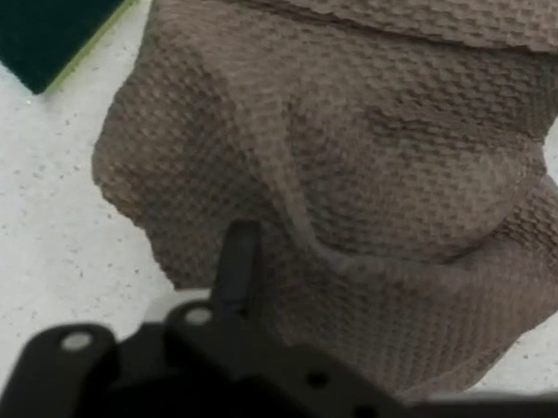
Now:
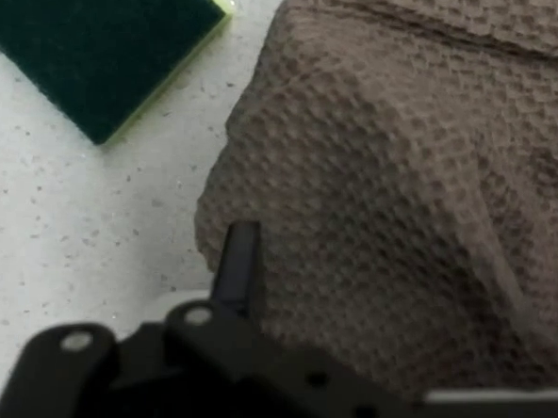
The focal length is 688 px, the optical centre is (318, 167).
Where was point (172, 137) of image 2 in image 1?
[101, 88]
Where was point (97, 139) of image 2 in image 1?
[35, 90]
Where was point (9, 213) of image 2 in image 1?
out of view
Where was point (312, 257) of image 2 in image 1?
[177, 190]
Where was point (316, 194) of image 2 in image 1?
[178, 141]
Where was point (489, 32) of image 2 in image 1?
[330, 11]
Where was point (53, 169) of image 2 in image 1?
[4, 114]
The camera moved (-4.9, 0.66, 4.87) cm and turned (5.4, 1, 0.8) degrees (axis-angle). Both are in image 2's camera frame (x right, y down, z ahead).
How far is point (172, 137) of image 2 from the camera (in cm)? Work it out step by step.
Same point in image 1: (101, 88)
Lens distortion: small
With the camera's turn undone = (101, 88) rotated by (-5.4, -1, -0.8) degrees = (88, 156)
Parallax in x = 88 - 172 = -84 px
Pixels from centre = 88 - 318 = -230 px
Depth = (focal length · move right - pixels from centre · move ahead) / parallax = (688 · (-4.9) - (-230) · 4.87) / (-84) = (-3371.2 - (-1120.1)) / (-84) = -2251.1 / (-84) = 26.8 cm
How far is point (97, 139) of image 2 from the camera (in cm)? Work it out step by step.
Same point in image 1: (35, 90)
Lens distortion: small
With the camera's turn undone = (35, 90) rotated by (-5.4, -1, -0.8) degrees = (22, 159)
Parallax in x = 22 - 97 = -75 px
Pixels from centre = 22 - 318 = -296 px
Depth = (focal length · move right - pixels from centre · move ahead) / parallax = (688 · (-4.9) - (-296) · 4.87) / (-75) = (-3371.2 - (-1441.52)) / (-75) = -1929.68 / (-75) = 25.7 cm
